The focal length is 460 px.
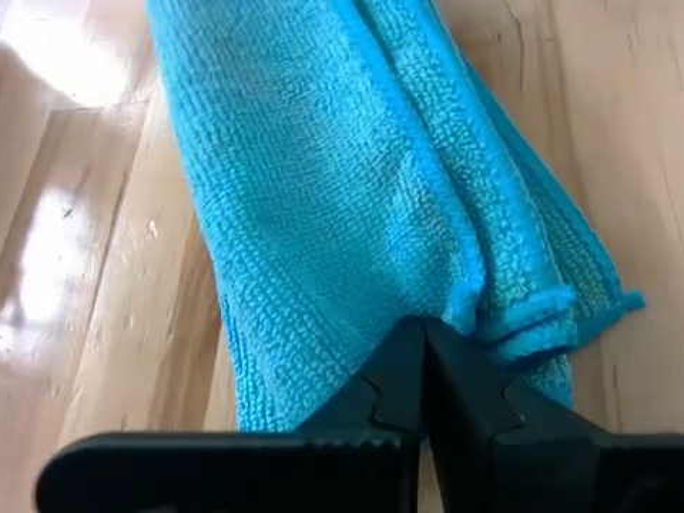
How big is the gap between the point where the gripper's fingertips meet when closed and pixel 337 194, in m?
0.043

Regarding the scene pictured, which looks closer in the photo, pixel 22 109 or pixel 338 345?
pixel 338 345

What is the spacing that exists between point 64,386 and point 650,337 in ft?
0.448

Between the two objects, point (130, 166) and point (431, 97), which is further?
point (130, 166)

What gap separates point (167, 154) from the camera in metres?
0.137

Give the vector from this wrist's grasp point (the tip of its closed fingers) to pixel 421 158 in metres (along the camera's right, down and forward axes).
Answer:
(-0.002, -0.043, 0.001)

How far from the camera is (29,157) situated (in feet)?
0.501

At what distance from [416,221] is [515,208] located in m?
0.022

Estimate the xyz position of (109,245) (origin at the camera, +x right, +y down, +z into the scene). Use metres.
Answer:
(-0.063, -0.003, 0.132)

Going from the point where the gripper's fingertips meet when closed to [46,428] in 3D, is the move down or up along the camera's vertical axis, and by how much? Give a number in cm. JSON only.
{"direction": "down", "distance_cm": 2.2}

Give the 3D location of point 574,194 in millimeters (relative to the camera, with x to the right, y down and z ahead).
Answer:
(52, -14, 98)

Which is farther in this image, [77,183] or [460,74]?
[77,183]

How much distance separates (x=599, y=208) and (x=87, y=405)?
12.9 centimetres

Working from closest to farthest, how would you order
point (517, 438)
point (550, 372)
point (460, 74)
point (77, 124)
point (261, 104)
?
point (517, 438) < point (550, 372) < point (460, 74) < point (261, 104) < point (77, 124)

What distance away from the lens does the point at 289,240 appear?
0.114 meters

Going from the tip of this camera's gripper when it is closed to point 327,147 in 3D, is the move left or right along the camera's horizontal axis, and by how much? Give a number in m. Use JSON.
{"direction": "left", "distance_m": 0.025}

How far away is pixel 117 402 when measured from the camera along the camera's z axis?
0.116m

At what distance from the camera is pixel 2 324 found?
5.30 inches

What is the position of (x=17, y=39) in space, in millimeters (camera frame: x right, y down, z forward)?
(-114, -77, 174)

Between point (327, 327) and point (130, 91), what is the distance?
10.2 cm

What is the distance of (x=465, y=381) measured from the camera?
2.80 inches

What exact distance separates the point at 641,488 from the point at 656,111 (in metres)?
0.096

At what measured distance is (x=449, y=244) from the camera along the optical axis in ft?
0.329

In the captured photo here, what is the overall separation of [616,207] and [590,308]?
0.024 m

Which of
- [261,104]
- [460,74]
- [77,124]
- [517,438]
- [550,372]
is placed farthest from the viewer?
[77,124]

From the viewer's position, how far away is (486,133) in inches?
4.06

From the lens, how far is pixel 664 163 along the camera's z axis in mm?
95
